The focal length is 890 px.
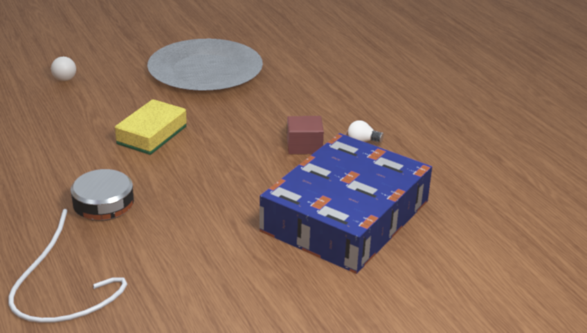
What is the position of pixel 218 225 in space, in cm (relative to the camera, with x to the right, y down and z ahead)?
(-10.4, 8.1, 123.4)

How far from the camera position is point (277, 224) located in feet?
3.925

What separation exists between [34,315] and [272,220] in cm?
32.6

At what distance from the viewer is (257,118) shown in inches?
58.43

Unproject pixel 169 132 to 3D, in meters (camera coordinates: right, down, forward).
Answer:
(-0.195, -0.053, 1.412)

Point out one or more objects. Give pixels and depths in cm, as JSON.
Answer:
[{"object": "sponge", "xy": [151, 127], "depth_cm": 138.6}, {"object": "plate", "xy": [205, 64], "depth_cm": 163.7}, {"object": "can", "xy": [102, 195], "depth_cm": 122.6}, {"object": "bulb", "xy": [364, 132], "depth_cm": 140.3}]

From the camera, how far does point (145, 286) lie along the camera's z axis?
1123 mm

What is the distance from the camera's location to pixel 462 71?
1648mm

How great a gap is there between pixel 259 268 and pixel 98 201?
24.4cm

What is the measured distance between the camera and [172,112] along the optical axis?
142.5 cm

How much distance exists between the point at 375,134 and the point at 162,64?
44.3 cm

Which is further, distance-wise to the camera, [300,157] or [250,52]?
[250,52]

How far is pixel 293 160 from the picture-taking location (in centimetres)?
137.8

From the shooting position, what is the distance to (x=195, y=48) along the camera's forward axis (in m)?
1.678

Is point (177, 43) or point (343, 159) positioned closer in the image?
point (343, 159)

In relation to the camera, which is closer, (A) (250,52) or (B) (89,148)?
(B) (89,148)

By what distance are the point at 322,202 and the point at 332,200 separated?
1.3 centimetres

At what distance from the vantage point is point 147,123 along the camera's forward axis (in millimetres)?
1396
